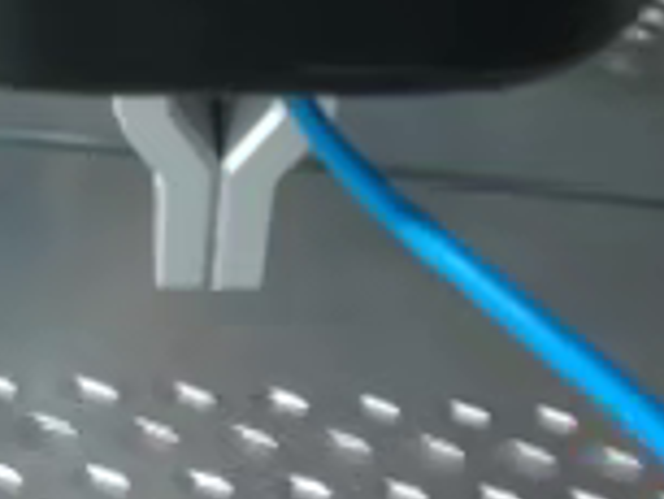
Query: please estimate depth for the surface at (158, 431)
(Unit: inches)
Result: The camera is 10.0 inches from the surface at (158, 431).
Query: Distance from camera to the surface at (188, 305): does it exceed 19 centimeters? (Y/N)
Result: Y
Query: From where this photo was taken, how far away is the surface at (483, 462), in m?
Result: Estimated at 0.277 meters.
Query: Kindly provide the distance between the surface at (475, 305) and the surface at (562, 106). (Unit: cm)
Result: That's roughly 8.9 centimeters.
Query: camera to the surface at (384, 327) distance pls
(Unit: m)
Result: It's roughly 0.293 meters from the lens.
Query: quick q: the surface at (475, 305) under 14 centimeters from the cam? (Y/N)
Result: N
